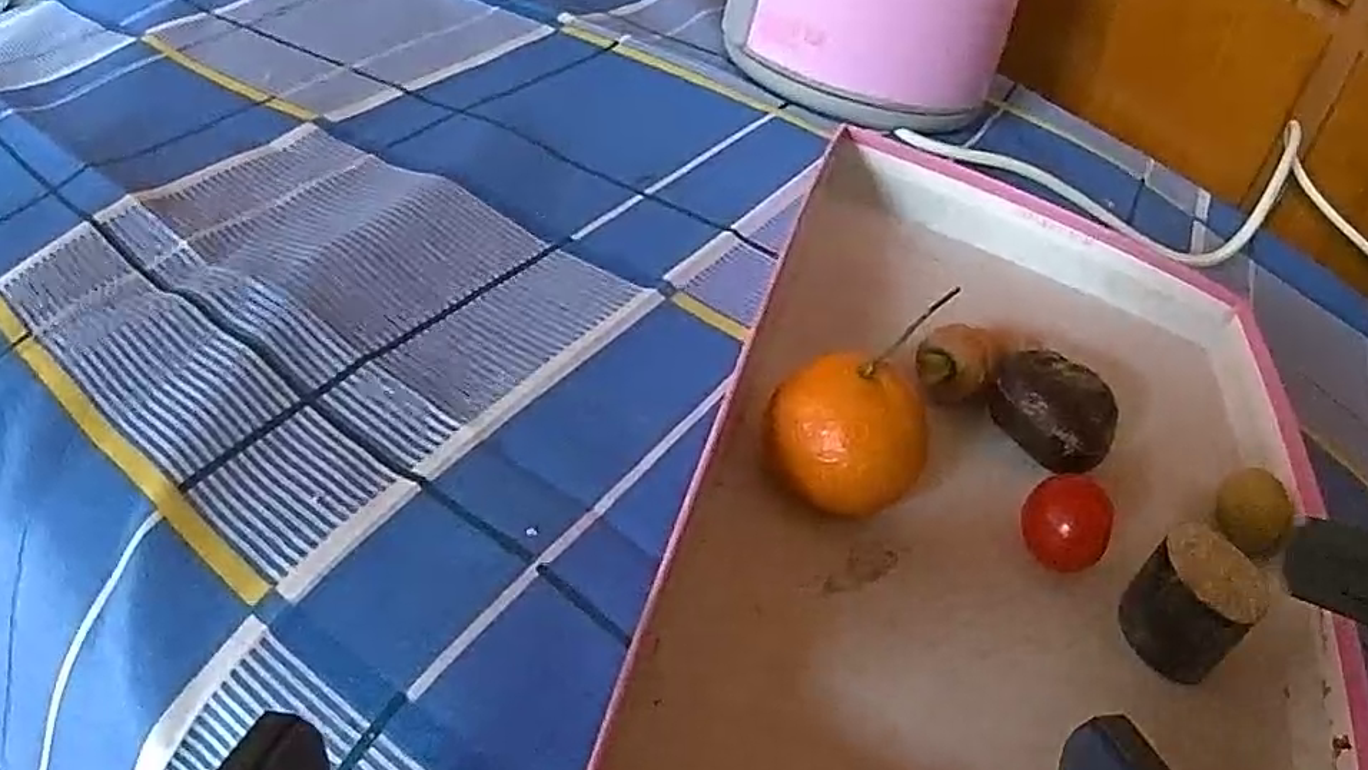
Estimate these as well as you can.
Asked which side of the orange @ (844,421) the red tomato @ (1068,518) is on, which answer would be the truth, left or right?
right

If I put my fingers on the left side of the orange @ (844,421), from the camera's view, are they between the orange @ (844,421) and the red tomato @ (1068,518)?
no

